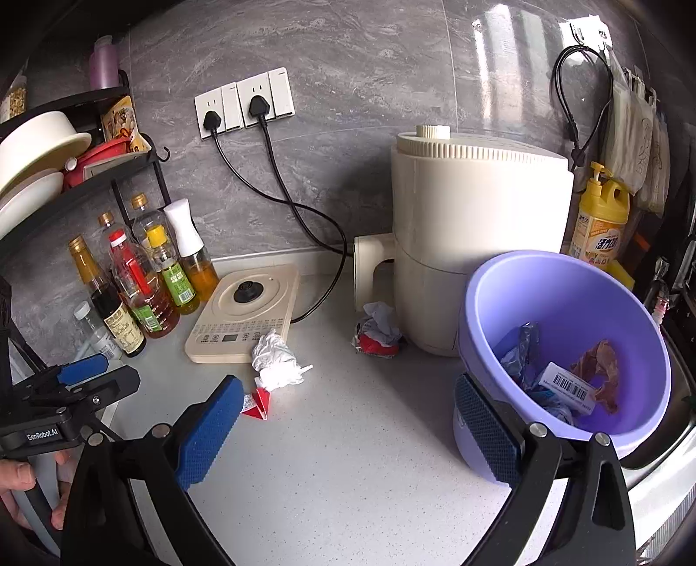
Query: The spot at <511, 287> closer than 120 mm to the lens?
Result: no
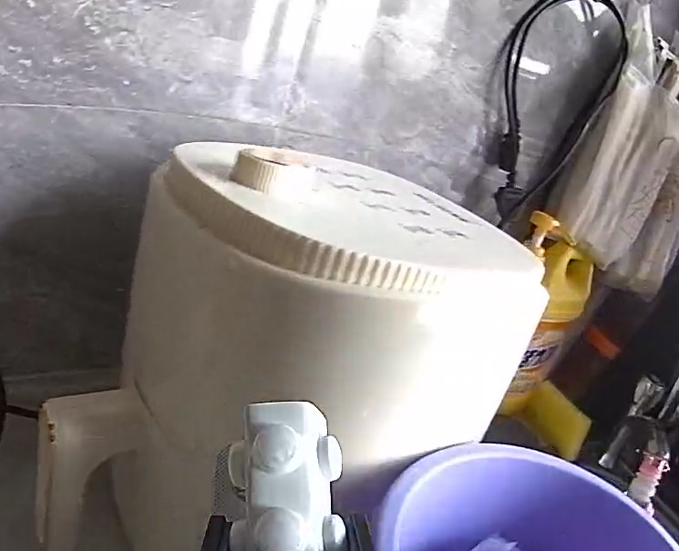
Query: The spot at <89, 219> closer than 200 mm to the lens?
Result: no
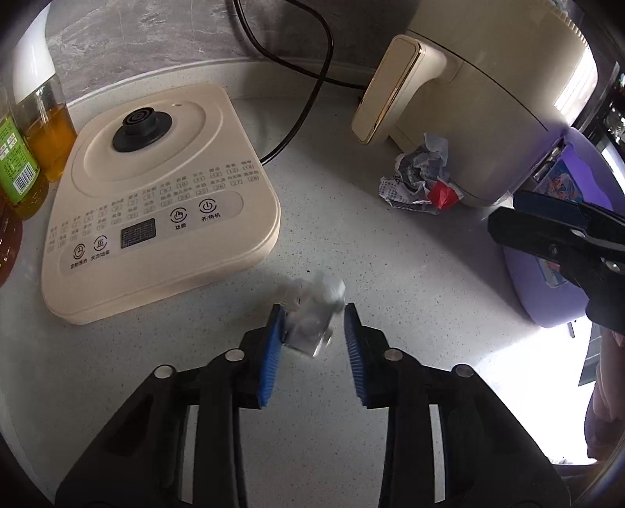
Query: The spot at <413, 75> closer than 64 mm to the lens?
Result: no
